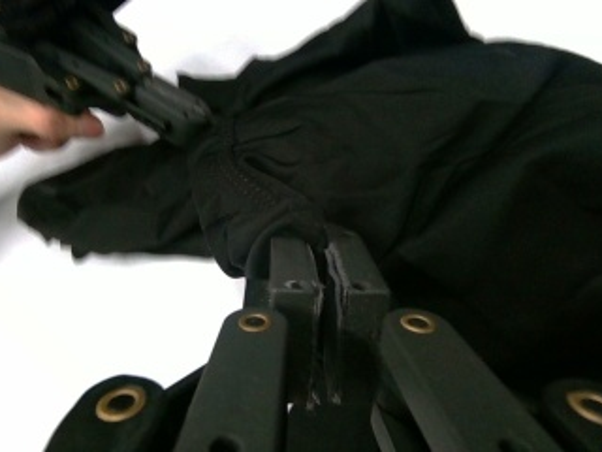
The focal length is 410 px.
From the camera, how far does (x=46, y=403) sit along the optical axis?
198 millimetres

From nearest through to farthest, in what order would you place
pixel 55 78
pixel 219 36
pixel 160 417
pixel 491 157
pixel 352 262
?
pixel 160 417 → pixel 352 262 → pixel 491 157 → pixel 55 78 → pixel 219 36

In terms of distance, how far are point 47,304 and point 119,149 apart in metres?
0.10

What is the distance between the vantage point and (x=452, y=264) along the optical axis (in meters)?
0.11

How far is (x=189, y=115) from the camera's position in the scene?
206 millimetres

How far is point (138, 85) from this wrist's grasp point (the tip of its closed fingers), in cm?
15.1

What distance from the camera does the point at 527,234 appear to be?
0.370ft

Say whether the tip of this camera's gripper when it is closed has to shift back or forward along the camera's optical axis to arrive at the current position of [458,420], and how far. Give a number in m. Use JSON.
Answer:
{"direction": "back", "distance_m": 0.063}

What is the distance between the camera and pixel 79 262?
242 millimetres

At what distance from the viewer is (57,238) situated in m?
0.24

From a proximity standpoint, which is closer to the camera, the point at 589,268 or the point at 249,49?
the point at 589,268

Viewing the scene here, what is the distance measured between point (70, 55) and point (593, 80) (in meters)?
0.22

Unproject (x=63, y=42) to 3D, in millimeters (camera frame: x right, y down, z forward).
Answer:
(-123, -95, 201)

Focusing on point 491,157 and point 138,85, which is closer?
point 491,157

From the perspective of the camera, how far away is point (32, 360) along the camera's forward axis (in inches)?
8.54

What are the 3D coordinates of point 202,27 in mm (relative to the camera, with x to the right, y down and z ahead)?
(-79, -159, 321)

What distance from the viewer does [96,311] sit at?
21.5 centimetres

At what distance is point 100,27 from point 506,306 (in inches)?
9.04

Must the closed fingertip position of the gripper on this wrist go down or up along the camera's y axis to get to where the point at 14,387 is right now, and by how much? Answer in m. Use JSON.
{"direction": "down", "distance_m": 0.081}

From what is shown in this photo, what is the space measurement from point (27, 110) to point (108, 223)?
0.07 metres

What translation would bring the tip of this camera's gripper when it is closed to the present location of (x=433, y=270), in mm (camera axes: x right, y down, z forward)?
(36, 4, 3)

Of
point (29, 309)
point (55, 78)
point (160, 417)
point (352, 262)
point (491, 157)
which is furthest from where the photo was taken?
point (29, 309)

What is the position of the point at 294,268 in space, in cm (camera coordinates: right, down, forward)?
(-0.2, 0.9, 9.0)

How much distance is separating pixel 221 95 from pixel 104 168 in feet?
0.30

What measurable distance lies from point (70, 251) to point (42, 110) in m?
0.09

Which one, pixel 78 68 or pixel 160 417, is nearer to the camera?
pixel 160 417

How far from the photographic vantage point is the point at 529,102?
0.15 m
